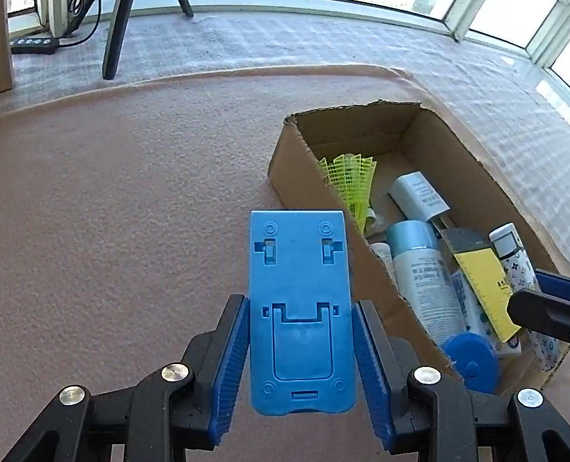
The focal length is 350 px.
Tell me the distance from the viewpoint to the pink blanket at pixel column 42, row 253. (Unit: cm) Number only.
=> 20
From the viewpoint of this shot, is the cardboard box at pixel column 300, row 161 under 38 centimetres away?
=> yes
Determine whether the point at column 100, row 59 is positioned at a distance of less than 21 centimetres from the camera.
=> no
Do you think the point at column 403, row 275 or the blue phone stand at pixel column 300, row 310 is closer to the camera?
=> blue phone stand at pixel column 300, row 310
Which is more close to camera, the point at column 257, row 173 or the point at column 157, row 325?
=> point at column 157, row 325
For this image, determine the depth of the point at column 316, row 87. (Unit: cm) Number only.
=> 40
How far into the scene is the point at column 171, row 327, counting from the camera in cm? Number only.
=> 21
